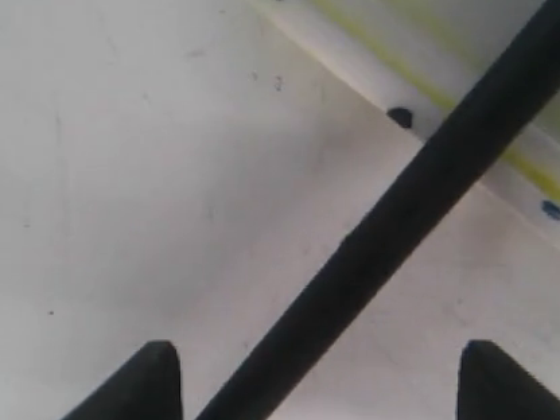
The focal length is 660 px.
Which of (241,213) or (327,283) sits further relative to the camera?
(241,213)

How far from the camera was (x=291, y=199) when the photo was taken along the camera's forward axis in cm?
14.7

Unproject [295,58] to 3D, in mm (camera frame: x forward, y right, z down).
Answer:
(146, 3, -33)

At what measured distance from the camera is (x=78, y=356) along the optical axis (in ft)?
0.522

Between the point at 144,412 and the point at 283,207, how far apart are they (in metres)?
0.060

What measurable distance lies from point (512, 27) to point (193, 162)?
0.075 m

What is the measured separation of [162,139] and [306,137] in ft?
0.110

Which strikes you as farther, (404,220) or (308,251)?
(308,251)

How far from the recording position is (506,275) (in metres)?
0.138

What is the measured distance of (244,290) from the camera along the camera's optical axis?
15.0 cm

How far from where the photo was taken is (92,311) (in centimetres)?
15.8

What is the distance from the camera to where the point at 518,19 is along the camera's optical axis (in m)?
0.136

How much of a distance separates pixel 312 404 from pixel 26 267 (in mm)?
75

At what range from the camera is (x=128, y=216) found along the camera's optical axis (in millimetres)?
155

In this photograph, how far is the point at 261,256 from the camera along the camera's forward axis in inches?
5.86

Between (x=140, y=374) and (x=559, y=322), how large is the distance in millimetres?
87

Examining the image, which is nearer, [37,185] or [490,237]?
[490,237]

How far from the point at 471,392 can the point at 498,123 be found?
4.7 cm

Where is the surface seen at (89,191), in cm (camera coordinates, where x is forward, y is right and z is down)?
(15.7, -4.4, -0.4)

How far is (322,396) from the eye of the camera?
0.148 m

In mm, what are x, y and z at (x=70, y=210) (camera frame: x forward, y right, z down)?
(158, -49, 0)
